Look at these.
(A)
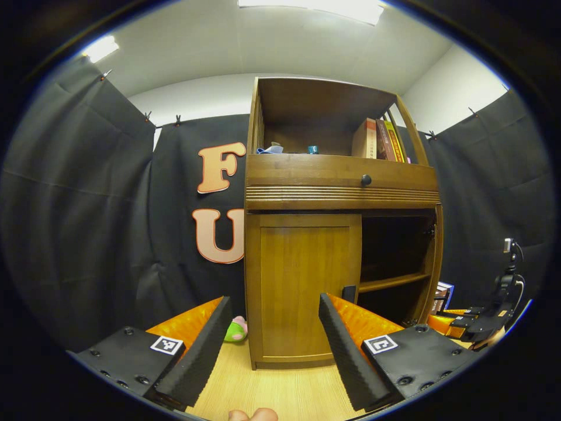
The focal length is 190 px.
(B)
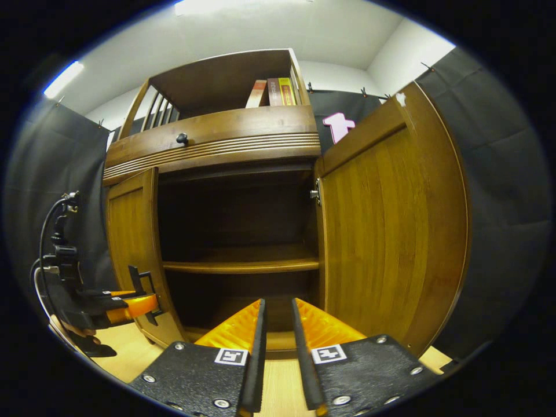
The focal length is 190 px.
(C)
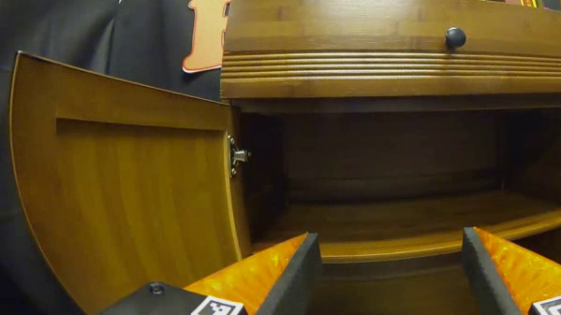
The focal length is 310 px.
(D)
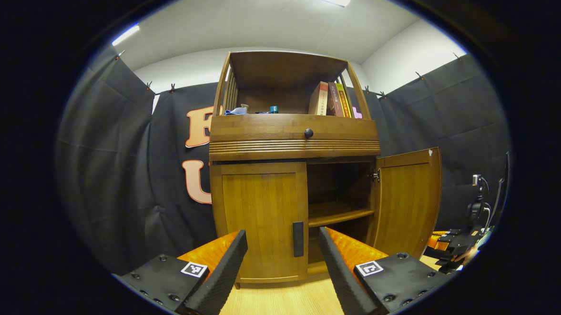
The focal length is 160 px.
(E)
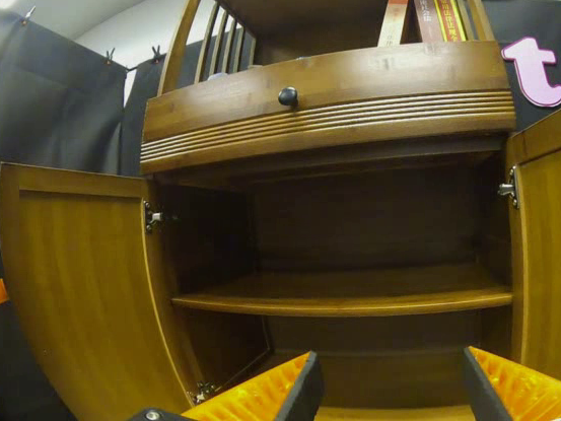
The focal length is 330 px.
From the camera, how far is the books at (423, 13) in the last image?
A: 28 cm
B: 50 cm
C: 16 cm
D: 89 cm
B: 50 cm
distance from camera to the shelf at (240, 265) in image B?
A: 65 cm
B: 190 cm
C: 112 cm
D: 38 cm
D: 38 cm
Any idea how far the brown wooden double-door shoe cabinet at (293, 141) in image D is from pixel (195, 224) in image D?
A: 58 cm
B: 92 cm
B: 92 cm
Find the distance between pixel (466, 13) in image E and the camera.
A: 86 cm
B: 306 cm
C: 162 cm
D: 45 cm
D: 45 cm
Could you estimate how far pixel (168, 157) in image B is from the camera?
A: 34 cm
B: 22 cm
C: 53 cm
A: 34 cm
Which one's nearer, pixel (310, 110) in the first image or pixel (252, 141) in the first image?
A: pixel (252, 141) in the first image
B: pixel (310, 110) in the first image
A: pixel (252, 141) in the first image
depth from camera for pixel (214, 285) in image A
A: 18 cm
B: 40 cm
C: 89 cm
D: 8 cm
C: 89 cm
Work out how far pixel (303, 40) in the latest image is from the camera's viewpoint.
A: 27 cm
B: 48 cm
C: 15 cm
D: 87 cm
D: 87 cm
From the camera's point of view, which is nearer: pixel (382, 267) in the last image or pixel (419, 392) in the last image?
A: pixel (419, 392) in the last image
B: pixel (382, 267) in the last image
A: pixel (419, 392) in the last image
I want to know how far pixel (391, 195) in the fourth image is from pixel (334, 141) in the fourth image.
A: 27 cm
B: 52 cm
A: 27 cm
